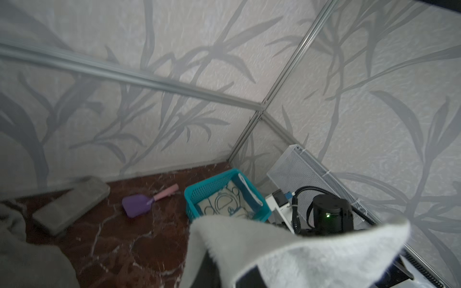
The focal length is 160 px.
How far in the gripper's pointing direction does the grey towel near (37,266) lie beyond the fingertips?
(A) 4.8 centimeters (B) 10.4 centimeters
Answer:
B
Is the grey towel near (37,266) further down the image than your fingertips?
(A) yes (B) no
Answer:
A
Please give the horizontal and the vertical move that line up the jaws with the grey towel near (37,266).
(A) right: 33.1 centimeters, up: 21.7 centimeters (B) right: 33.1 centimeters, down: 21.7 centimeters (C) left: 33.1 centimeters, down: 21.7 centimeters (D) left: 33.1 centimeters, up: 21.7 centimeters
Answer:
C
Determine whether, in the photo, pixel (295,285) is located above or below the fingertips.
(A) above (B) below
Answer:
B
